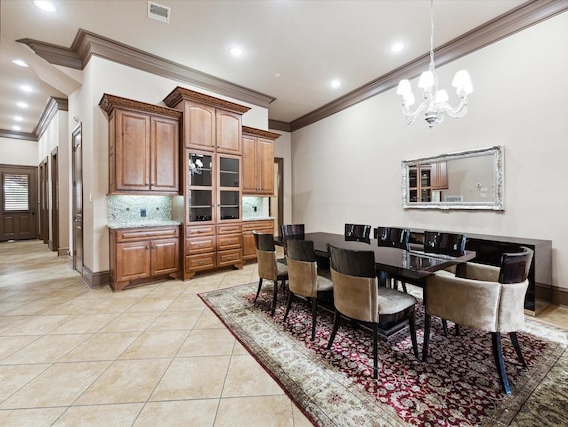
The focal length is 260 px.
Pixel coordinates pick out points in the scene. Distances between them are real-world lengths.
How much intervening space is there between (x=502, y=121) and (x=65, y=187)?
26.9 feet

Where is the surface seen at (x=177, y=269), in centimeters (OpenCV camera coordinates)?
(-169, 88, 420)

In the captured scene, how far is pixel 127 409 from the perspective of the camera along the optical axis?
5.24 feet

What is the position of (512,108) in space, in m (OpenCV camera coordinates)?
(2.93, -1.34, 3.36)

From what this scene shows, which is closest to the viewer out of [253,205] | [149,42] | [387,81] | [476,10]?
[476,10]

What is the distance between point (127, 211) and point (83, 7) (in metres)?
2.63

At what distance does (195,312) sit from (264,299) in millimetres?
843

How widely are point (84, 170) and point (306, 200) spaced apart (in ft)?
15.4

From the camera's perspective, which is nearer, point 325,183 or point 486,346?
point 486,346

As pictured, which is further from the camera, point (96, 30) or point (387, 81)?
point (387, 81)

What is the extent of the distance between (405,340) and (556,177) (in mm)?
2661

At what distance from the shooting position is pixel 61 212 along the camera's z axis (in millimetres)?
6117

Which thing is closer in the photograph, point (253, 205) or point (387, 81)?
point (387, 81)

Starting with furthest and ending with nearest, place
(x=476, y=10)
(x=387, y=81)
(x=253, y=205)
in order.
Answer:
(x=253, y=205), (x=387, y=81), (x=476, y=10)

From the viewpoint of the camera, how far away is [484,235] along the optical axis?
3445 millimetres

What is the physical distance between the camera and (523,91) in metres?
3.27

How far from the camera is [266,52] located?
4.16 metres

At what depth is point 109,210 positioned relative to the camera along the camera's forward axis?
4004mm

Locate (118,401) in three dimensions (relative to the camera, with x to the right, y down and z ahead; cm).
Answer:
(-104, 117, 166)

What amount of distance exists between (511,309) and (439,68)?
3790 millimetres

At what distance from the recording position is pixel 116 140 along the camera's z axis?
3708mm

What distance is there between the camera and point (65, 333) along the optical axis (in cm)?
255

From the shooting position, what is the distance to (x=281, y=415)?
1.54m
